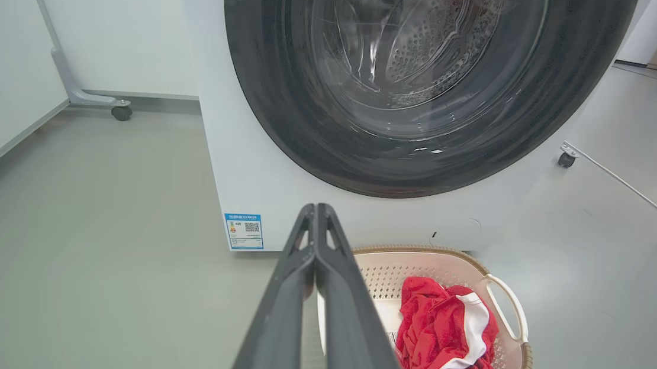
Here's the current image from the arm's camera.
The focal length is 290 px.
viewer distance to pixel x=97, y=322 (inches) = 18
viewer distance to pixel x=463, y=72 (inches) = 17
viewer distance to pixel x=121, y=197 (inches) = 26
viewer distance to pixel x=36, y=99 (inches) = 29
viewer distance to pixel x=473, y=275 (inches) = 19
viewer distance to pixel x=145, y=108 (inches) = 39
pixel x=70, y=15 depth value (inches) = 29
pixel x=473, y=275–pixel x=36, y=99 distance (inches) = 45
